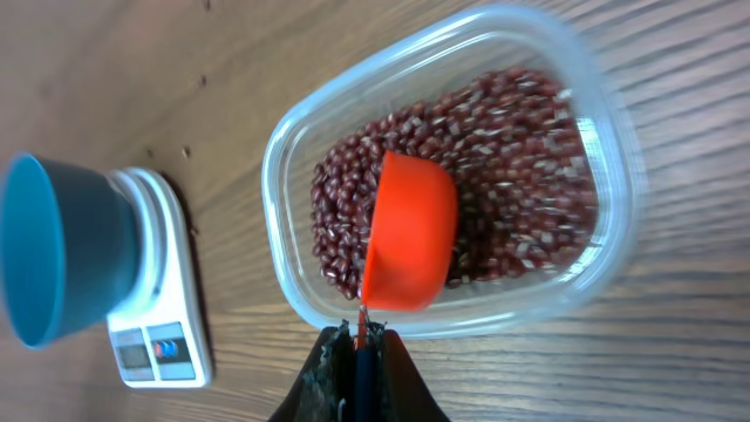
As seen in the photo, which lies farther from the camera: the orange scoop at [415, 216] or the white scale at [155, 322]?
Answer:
The white scale.
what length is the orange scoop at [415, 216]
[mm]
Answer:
Roughly 57mm.
